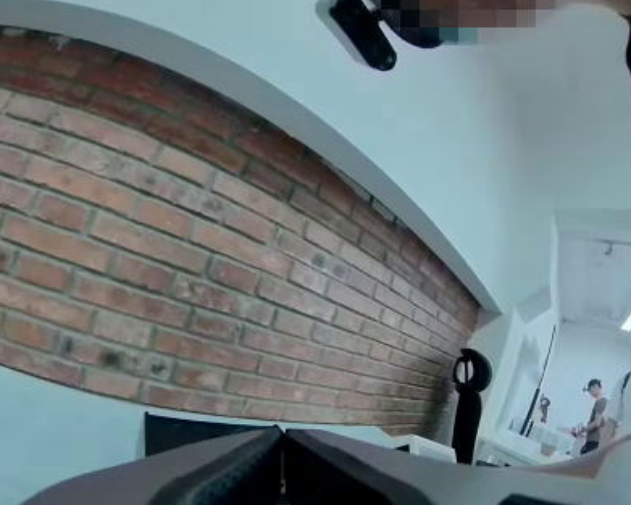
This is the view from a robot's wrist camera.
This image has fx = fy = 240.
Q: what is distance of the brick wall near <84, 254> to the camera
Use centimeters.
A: 33.2 cm
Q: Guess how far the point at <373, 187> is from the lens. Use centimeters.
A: 65.4 cm
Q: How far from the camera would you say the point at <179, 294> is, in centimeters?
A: 42.9 cm
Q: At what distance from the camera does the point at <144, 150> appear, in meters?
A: 0.409 m
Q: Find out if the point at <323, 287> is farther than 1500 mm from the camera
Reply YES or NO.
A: NO
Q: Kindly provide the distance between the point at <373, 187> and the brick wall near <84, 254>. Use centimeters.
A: 66.7 cm
